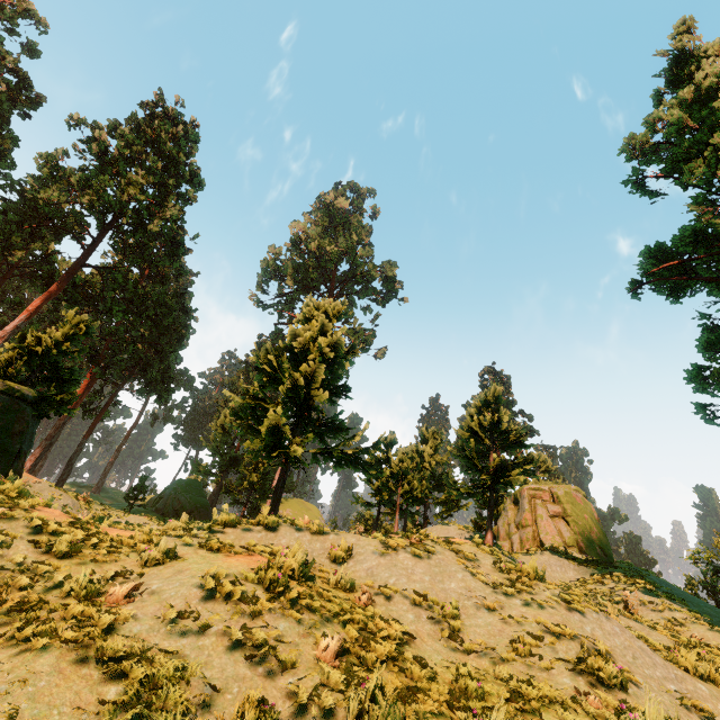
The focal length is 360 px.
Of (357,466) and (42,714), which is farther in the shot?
(357,466)

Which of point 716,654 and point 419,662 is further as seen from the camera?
point 716,654

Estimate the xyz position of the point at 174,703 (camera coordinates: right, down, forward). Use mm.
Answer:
(-1854, 3444, 3607)

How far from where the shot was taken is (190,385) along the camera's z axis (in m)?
68.2

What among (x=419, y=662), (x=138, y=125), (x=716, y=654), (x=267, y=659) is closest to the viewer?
(x=267, y=659)

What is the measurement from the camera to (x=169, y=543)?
750 centimetres

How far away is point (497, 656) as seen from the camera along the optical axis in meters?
6.21

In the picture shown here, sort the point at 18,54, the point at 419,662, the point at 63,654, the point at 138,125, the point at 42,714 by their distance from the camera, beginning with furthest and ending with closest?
the point at 18,54
the point at 138,125
the point at 419,662
the point at 63,654
the point at 42,714

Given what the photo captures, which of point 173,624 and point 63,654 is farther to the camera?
point 173,624

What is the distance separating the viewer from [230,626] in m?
4.94

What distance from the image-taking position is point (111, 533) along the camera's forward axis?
8.00 m

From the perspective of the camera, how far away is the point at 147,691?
11.7 ft

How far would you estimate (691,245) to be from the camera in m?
13.3

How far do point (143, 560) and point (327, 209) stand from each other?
198ft

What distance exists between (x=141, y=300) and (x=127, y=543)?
105 ft

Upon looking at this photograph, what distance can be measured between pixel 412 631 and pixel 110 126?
36631 millimetres

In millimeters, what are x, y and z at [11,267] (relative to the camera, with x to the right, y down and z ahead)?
(-29862, -7960, 30875)

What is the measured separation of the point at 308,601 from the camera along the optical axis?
5.71 m

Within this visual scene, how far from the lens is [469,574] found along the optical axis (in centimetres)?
879

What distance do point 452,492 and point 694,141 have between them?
15802 mm

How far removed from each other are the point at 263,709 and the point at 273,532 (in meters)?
5.43

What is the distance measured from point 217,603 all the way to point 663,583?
2125 centimetres

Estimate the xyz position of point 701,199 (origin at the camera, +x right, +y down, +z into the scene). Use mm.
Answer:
(12048, -5657, 12703)
